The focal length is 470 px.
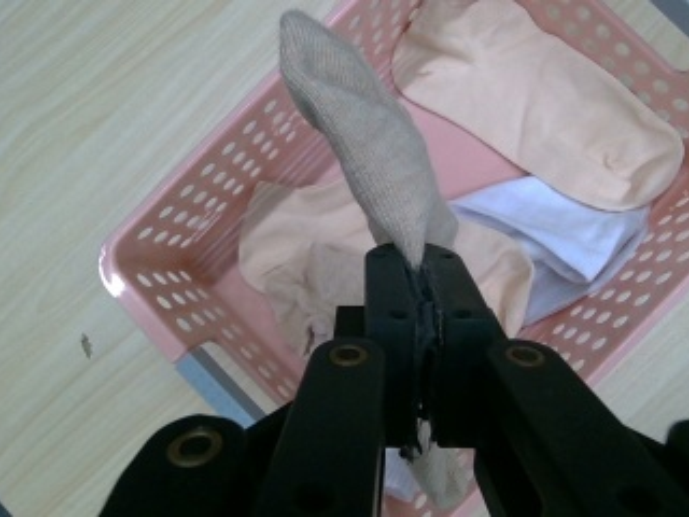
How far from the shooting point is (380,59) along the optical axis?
11.69 inches

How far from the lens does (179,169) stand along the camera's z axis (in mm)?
227

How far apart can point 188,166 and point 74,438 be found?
21.1 centimetres

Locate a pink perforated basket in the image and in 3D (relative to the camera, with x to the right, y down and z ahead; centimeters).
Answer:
(149, 291), at (-9.7, 1.7, 23.7)

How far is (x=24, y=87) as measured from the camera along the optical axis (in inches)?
12.77

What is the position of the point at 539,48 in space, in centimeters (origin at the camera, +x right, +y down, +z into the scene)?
(12.5, -13.5, 29.1)

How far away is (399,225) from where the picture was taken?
0.352 feet

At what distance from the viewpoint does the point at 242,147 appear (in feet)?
0.82

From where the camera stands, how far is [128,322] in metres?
0.31

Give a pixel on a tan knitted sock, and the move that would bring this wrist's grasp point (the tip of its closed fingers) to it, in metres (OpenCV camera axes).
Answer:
(364,151), offset (-0.011, -0.030, -0.008)

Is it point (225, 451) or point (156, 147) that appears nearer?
point (225, 451)

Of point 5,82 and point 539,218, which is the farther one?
point 5,82

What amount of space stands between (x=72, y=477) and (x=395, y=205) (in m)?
0.32

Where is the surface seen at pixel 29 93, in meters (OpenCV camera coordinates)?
(-0.214, -0.112, 0.324)

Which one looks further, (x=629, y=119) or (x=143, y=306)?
(x=629, y=119)

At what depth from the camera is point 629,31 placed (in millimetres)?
244

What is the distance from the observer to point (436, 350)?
8.3cm

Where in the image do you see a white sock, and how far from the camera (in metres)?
[560,229], 0.262 metres

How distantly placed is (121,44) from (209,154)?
0.15m

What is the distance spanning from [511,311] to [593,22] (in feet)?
0.56
